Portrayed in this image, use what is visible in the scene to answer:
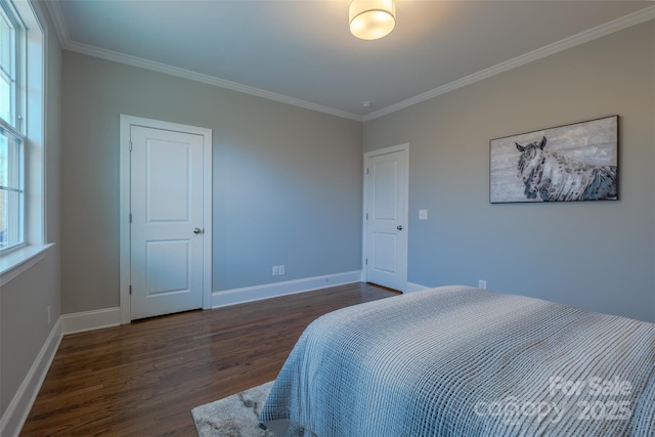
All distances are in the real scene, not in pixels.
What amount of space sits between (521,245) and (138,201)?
3.88 metres

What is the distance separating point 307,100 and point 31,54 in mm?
2714

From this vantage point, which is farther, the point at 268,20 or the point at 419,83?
the point at 419,83

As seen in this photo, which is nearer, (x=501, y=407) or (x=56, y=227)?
(x=501, y=407)

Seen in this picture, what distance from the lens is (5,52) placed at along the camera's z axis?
5.75 ft

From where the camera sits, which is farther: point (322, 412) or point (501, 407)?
point (322, 412)

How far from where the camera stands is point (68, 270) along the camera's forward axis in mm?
2682

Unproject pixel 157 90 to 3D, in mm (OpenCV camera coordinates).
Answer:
(-1785, -1340, 3066)

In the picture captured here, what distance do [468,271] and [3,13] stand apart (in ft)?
14.0

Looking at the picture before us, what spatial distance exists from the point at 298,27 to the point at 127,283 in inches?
114

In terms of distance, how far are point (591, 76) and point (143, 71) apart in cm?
415

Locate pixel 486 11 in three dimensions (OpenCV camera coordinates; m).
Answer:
(1.19, -1.55, 2.20)

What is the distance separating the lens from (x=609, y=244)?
7.81 ft

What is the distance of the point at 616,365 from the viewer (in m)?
0.93

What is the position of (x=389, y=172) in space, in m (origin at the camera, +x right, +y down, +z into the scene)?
(0.91, -0.67, 4.28)

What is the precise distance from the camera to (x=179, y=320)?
9.93 ft

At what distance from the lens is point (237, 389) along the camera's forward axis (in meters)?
1.87

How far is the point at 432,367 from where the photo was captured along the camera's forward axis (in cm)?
92

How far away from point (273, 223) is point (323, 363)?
281 cm

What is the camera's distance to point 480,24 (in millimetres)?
2346

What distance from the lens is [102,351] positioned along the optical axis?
2.34 meters

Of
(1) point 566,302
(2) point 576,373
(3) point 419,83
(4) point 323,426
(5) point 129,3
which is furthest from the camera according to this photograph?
(3) point 419,83

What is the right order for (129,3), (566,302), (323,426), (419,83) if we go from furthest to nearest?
(419,83) → (566,302) → (129,3) → (323,426)
